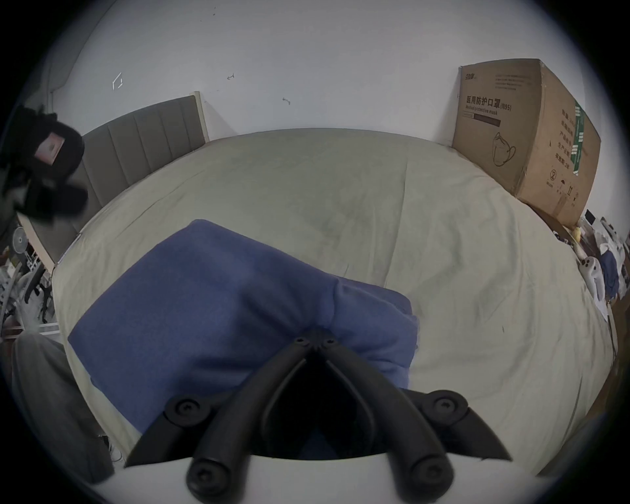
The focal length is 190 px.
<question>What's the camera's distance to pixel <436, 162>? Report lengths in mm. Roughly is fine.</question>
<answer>428</answer>
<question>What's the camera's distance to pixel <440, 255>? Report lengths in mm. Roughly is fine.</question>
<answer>173</answer>
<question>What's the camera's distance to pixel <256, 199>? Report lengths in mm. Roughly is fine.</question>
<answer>267</answer>
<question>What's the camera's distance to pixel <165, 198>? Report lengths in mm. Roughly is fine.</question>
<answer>324</answer>
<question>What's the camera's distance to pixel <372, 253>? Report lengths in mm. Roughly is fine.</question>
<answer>180</answer>
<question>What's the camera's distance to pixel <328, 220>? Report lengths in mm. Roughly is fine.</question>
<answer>221</answer>
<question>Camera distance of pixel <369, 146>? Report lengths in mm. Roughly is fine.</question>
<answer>506</answer>
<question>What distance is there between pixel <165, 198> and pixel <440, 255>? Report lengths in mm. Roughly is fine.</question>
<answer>513</answer>
